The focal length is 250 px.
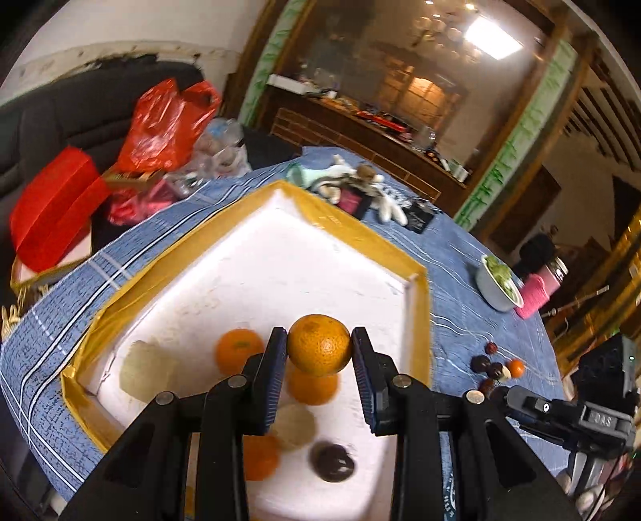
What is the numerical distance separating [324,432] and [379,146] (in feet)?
4.029

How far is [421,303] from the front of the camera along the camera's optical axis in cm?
27.3

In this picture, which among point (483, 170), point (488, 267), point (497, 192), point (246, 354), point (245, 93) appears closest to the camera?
point (246, 354)

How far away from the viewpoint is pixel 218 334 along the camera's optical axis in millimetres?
176

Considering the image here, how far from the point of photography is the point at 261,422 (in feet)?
0.208

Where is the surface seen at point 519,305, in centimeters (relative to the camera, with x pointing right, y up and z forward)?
(41.2, -7.5, 37.9)

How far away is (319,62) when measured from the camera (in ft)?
3.544

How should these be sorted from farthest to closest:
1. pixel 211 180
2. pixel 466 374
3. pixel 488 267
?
pixel 488 267
pixel 211 180
pixel 466 374

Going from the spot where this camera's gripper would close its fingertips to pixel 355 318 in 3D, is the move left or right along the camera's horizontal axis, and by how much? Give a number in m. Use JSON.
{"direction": "right", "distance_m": 0.038}

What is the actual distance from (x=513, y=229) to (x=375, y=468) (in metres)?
5.188

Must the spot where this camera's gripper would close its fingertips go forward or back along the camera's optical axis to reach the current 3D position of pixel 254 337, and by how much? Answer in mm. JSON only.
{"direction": "forward", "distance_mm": 29}

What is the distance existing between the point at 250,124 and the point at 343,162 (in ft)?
4.107

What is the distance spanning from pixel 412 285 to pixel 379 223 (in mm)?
153

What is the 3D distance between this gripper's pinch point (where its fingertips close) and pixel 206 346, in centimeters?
9.4

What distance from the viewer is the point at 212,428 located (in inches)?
2.12

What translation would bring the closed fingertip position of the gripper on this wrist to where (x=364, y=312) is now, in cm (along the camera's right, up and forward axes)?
(4.9, -1.2, 13.2)

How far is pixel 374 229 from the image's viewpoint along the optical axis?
1.329ft

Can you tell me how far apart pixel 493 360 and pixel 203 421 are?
1.366 ft

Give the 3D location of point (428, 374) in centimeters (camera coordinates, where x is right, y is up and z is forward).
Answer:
(9.6, -9.2, 18.7)

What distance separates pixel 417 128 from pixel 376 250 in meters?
1.225

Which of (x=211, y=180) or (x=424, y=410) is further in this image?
(x=211, y=180)

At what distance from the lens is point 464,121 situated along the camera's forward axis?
3.330 ft

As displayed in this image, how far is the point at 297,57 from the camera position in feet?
3.388

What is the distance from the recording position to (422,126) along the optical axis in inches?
40.53

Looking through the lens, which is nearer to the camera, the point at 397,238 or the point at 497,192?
the point at 397,238

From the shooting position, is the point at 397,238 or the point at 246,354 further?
the point at 397,238

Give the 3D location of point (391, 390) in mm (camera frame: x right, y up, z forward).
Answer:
(25, -41, 74)
